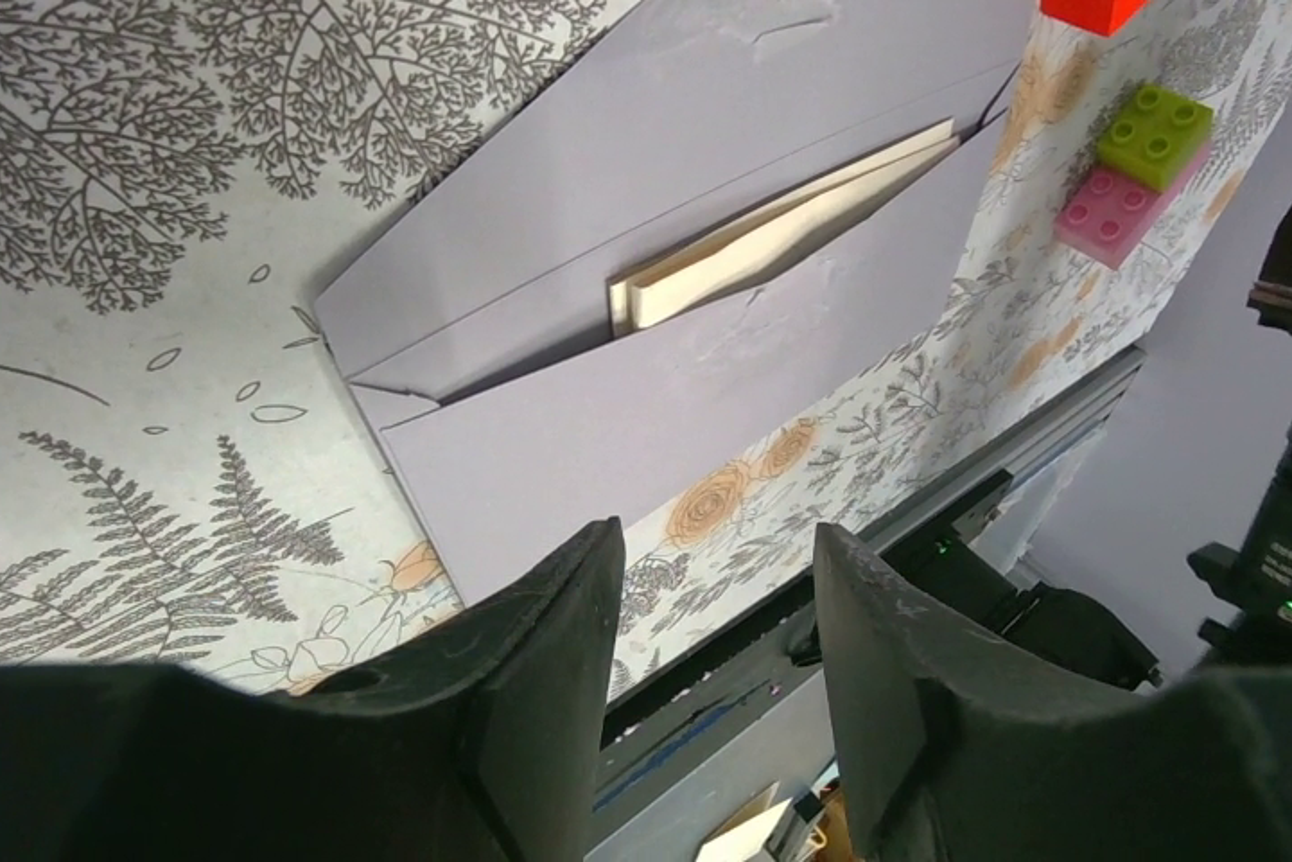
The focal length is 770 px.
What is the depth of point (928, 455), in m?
0.44
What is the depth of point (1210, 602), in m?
0.73
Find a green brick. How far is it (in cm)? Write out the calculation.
Location: (1154, 135)
Edges: (1121, 110), (1191, 161)
Span in pixels = √((1191 - 1121)² + (161 - 110)²) = 87 px
True span ≈ 3.6 cm
Depth = focal length × true span / span in pixels = 770 × 3.6 / 87 = 31.9 cm
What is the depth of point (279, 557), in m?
0.17
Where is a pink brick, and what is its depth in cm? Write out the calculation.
Location: (1113, 211)
Edges: (1106, 167), (1161, 213)
Span in pixels = √((1161 - 1106)² + (213 - 167)²) = 72 px
True span ≈ 3.2 cm
Depth = focal length × true span / span in pixels = 770 × 3.2 / 72 = 34.2 cm
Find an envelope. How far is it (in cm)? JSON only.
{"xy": [548, 426], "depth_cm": 19.8}
